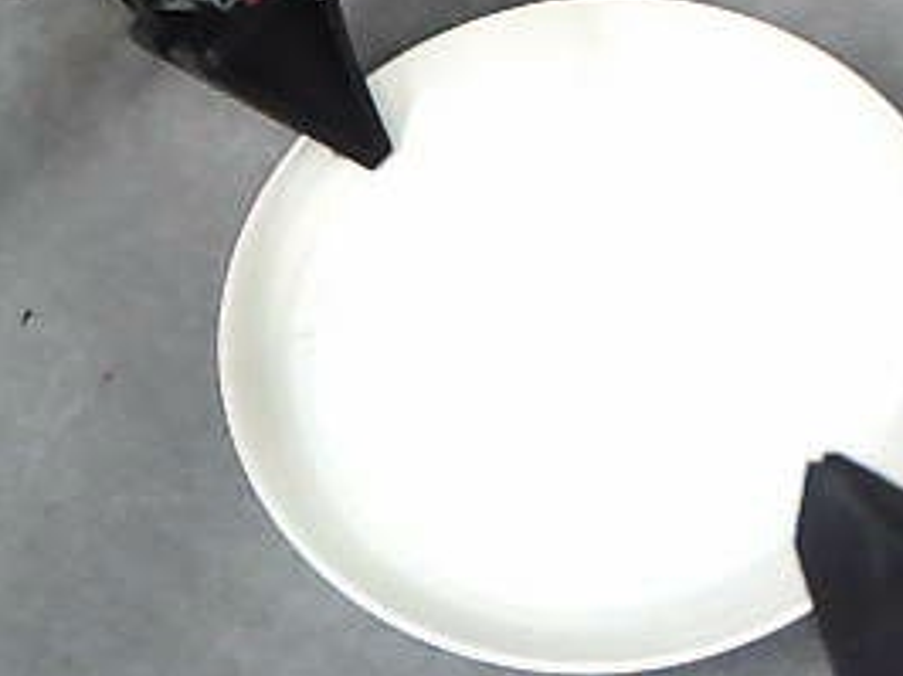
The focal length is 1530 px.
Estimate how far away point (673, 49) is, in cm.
46.7
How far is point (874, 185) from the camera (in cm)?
42.5
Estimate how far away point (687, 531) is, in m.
0.406
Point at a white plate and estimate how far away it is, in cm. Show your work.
Location: (656, 263)
Endpoints: (341, 588), (853, 77)
Apparent span = √((853 − 341)² + (588 − 77)²) = 723 px
Real span ≈ 20.2 cm
Distance = focal length × real span ÷ apparent span = 1530 × 20.2 ÷ 723 = 42.7 cm
